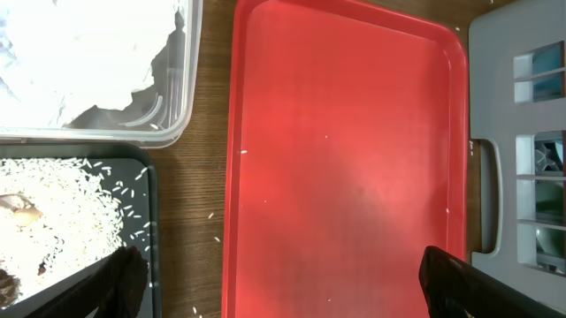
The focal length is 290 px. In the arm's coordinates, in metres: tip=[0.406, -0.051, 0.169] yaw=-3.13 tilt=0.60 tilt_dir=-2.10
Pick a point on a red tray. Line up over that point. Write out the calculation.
Red tray: at (348, 140)
Going straight down, the gripper lands at: (217, 205)
Offset right in the picture ≈ 0.140 m
Offset up in the picture ≈ 0.066 m
Picture right, in the arm's axes = (cos(yaw), sin(yaw)) = (cos(-3.13), sin(-3.13)) = (-1.000, -0.012)
Picture up, in the arm's axes = (-sin(yaw), cos(yaw)) = (0.012, -1.000)
Move = offset right * picture right + offset up * picture up = 0.140 * (-1.000, -0.012) + 0.066 * (0.012, -1.000) = (-0.139, -0.068) m
New position = tip + move = (0.406, -0.051) + (-0.139, -0.068) = (0.267, -0.119) m
Distance to move = sqrt((-0.139)^2 + (-0.068)^2) = 0.155 m
Lined up before moving (within 0.02 m)? 0.155 >= 0.02, so no
